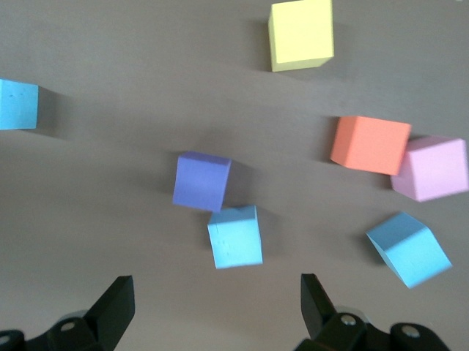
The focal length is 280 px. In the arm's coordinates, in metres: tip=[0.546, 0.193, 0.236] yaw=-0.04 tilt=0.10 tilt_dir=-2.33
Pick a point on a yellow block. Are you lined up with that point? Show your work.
Yellow block: pixel (300, 25)
Going straight down, the gripper lands at: (238, 186)
Offset right in the image ≈ 0.071 m
Offset up in the image ≈ 0.189 m
Image right, in the arm's axes = (cos(yaw), sin(yaw)) = (cos(-0.04), sin(-0.04)) = (0.999, -0.040)
Image up, in the arm's axes = (-sin(yaw), cos(yaw)) = (0.040, 0.999)
Move = offset right * image right + offset up * image up = 0.071 * (0.999, -0.040) + 0.189 * (0.040, 0.999) = (0.078, 0.186) m
Target = tip + move = (0.546, 0.193) + (0.078, 0.186) = (0.624, 0.379) m
Distance to move = sqrt(0.078^2 + 0.186^2) = 0.202 m
Lined up (within 0.02 m)? 0.202 >= 0.02, so no
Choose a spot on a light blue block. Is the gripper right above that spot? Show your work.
Light blue block: pixel (18, 96)
Going straight down, the gripper lands at: (238, 186)
Offset right in the image ≈ -0.273 m
Offset up in the image ≈ 0.126 m
Image right, in the arm's axes = (cos(yaw), sin(yaw)) = (cos(-0.04), sin(-0.04)) = (0.999, -0.040)
Image up, in the arm's axes = (-sin(yaw), cos(yaw)) = (0.040, 0.999)
Move = offset right * image right + offset up * image up = -0.273 * (0.999, -0.040) + 0.126 * (0.040, 0.999) = (-0.268, 0.137) m
Target = tip + move = (0.546, 0.193) + (-0.268, 0.137) = (0.278, 0.330) m
Distance to move = sqrt((-0.268)^2 + 0.137^2) = 0.301 m
Lined up (within 0.02 m)? 0.301 >= 0.02, so no
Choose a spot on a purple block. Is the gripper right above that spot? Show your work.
Purple block: pixel (434, 172)
Going straight down, the gripper lands at: (238, 186)
Offset right in the image ≈ 0.232 m
Offset up in the image ≈ 0.029 m
Image right, in the arm's axes = (cos(yaw), sin(yaw)) = (cos(-0.04), sin(-0.04)) = (0.999, -0.040)
Image up, in the arm's axes = (-sin(yaw), cos(yaw)) = (0.040, 0.999)
Move = offset right * image right + offset up * image up = 0.232 * (0.999, -0.040) + 0.029 * (0.040, 0.999) = (0.233, 0.020) m
Target = tip + move = (0.546, 0.193) + (0.233, 0.020) = (0.779, 0.213) m
Distance to move = sqrt(0.233^2 + 0.020^2) = 0.234 m
Lined up (within 0.02 m)? 0.234 >= 0.02, so no
